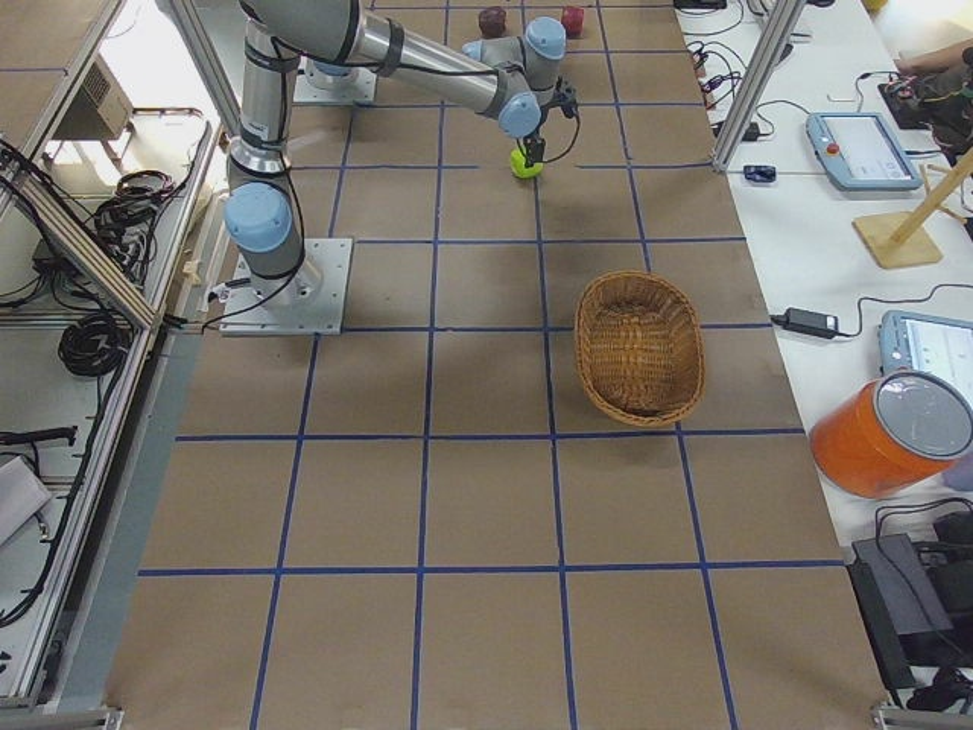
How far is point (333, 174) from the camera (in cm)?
140.9
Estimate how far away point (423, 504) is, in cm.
100.1
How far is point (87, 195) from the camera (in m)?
2.285
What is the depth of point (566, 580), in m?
0.935
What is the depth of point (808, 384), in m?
1.199
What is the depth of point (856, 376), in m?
1.207
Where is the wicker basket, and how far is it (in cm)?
(640, 342), 114.1 cm
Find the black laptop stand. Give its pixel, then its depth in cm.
(915, 610), 89.9 cm
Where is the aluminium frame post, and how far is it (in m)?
(768, 49), 1.134 m
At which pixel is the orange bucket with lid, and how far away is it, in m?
(890, 434), 0.925 m
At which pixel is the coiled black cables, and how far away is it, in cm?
(90, 345), 198.4 cm
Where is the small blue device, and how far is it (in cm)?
(757, 174), 149.5 cm
